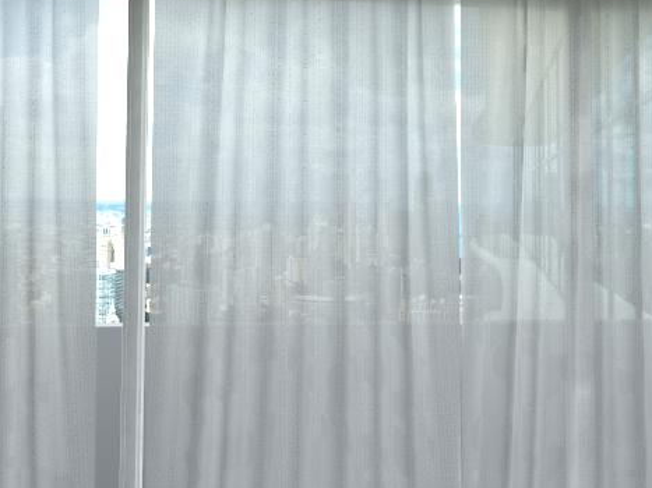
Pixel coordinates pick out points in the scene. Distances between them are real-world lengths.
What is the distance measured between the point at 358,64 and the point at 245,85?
0.43 m

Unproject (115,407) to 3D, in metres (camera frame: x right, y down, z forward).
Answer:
(-0.74, 0.58, 4.45)

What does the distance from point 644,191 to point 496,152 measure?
0.60 m

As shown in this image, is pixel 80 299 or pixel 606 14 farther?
pixel 606 14

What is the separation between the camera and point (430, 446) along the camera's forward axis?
14.7 ft

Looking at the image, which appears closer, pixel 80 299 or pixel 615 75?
pixel 80 299

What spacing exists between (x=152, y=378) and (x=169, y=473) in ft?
1.11

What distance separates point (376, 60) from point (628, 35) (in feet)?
3.20

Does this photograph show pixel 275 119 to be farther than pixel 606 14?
No

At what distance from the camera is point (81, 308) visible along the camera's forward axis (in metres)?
4.33

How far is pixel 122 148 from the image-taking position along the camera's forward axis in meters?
4.47

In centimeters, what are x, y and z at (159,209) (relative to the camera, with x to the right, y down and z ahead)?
(-58, -12, 432)

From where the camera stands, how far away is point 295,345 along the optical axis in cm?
439

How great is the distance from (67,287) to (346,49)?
129 cm

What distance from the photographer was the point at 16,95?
4.33m

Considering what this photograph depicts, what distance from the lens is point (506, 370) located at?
4.46 meters

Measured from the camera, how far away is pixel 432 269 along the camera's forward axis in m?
4.46

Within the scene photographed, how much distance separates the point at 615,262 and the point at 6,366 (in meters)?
2.23

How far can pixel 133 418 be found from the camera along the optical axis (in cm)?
443

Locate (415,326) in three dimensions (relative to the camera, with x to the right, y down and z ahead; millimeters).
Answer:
(326, 300, 4490)

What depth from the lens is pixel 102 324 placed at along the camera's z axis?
14.6ft
